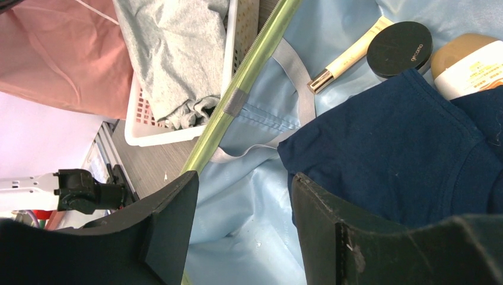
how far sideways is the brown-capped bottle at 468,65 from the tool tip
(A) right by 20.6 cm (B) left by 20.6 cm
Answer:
A
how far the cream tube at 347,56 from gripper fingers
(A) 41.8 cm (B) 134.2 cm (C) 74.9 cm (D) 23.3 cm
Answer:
D
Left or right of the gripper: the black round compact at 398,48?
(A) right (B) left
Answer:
A
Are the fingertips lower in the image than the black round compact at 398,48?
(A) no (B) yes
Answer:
B
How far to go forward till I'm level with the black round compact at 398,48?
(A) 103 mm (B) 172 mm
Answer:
B
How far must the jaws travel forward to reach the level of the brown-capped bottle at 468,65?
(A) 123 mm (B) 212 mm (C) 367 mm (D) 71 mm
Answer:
A
